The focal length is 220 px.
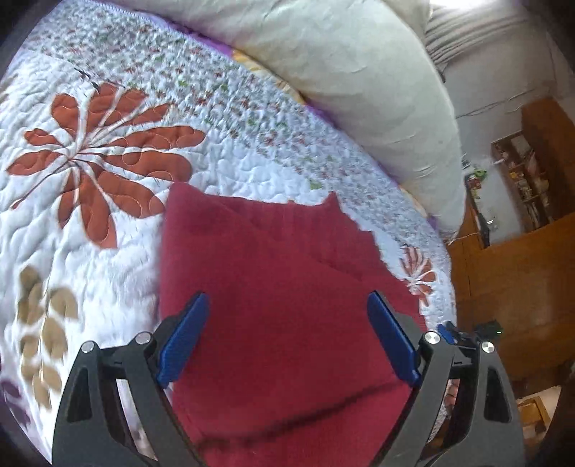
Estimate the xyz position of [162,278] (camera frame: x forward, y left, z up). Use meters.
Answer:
(0.126, 0.082, -0.027)

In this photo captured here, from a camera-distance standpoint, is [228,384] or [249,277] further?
[249,277]

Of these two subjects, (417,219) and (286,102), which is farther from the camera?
(417,219)

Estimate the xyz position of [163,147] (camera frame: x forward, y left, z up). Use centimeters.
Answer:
(15.5, 10.7, 7.6)

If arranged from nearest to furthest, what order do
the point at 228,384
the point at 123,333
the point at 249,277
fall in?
the point at 123,333
the point at 228,384
the point at 249,277

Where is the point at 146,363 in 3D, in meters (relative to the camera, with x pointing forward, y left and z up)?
(0.056, 0.050, -0.044)

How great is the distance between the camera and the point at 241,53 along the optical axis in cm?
25.4

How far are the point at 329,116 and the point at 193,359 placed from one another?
43.8 centimetres

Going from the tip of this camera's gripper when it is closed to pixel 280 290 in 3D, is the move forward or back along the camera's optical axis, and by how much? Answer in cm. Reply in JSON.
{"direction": "forward", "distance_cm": 5.3}

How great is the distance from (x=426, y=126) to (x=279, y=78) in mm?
322

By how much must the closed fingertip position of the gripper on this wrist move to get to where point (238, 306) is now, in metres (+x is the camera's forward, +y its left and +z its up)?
(0.025, 0.037, -0.016)

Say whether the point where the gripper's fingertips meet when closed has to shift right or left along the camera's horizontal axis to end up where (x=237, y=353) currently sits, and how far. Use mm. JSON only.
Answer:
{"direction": "left", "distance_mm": 37}

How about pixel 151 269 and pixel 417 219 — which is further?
pixel 417 219

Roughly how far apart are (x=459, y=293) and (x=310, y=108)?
5.958 ft

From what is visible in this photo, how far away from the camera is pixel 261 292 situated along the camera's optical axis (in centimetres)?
17.1

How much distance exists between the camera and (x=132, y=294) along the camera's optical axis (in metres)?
0.11

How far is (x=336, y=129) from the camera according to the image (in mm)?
393

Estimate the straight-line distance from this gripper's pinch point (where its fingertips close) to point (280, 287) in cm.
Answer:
5.5

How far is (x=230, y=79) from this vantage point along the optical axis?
229 mm

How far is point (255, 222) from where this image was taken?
0.20m

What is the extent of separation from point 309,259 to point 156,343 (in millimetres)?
169

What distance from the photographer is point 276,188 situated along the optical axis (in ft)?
0.79

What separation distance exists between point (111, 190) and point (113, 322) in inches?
3.54

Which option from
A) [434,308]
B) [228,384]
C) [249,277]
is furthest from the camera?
[434,308]

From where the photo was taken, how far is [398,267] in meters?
0.42

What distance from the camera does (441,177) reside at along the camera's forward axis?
51.6cm

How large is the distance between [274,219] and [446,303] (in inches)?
25.03
